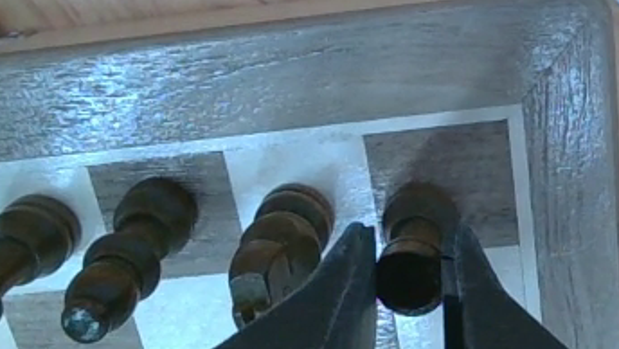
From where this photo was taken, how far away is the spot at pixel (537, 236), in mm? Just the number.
167

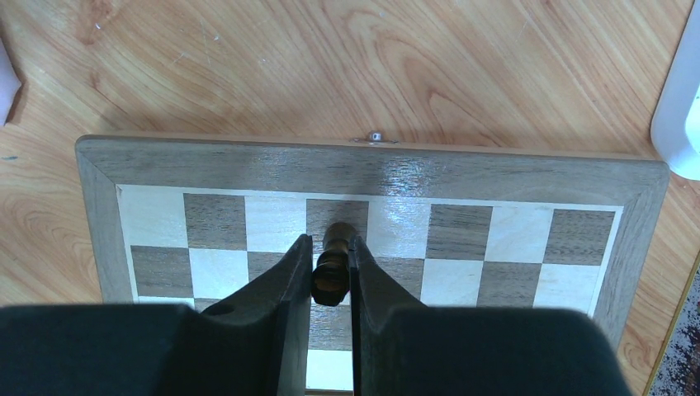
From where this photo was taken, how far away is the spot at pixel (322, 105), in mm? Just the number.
185

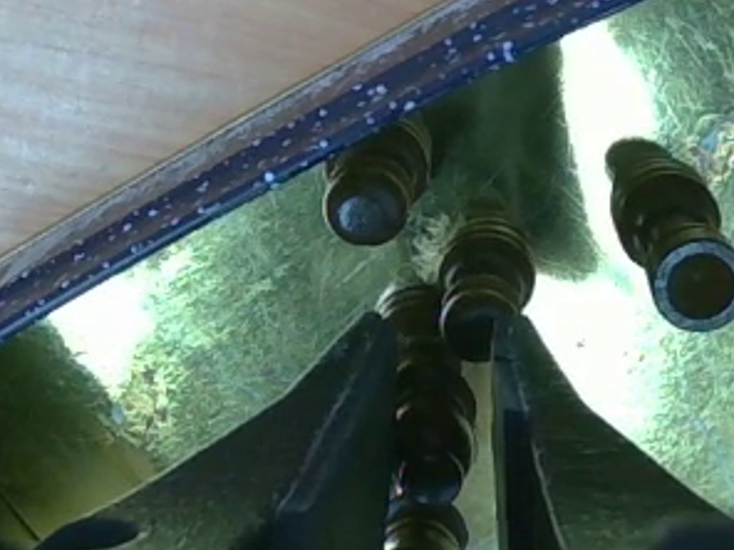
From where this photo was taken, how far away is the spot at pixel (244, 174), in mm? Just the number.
125

